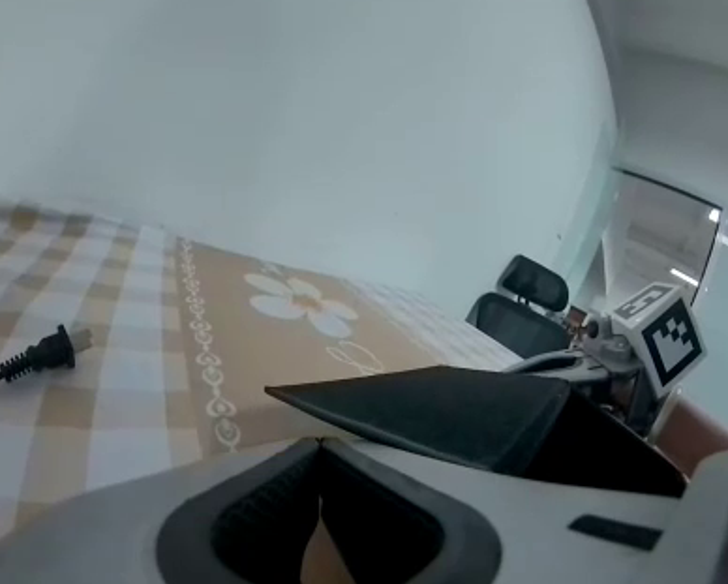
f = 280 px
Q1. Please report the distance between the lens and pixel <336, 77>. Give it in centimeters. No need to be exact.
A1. 44 cm.

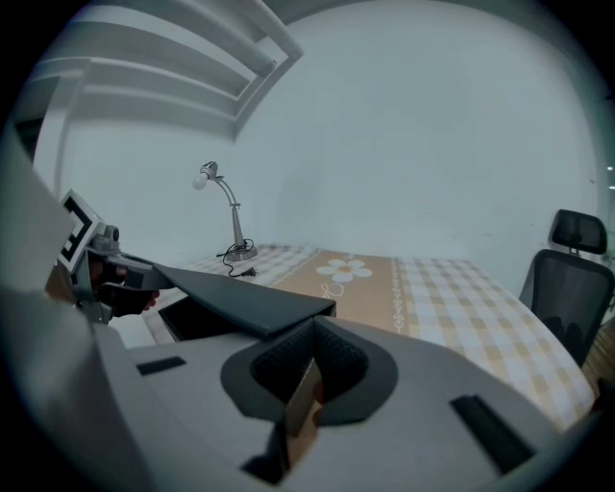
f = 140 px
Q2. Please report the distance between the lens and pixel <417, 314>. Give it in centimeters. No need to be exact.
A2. 23 cm.

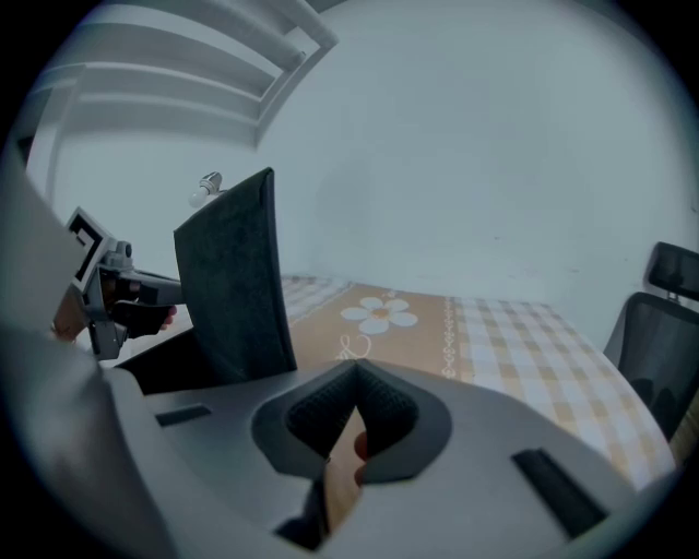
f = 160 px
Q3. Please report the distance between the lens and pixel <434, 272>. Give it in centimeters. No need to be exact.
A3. 46 cm.

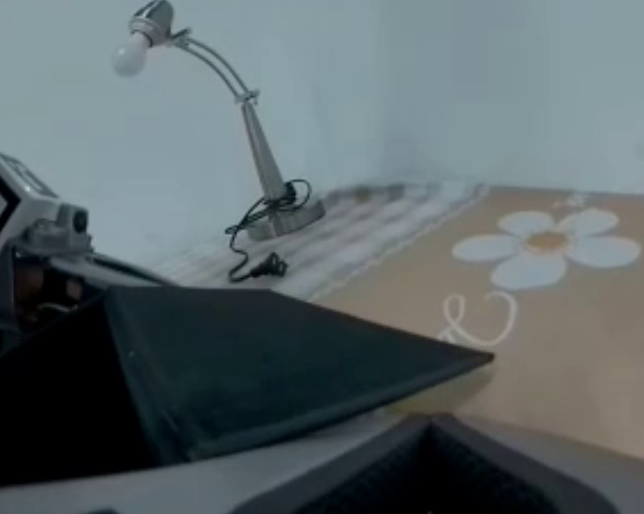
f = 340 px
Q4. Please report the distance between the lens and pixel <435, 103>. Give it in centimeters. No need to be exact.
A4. 50 cm.

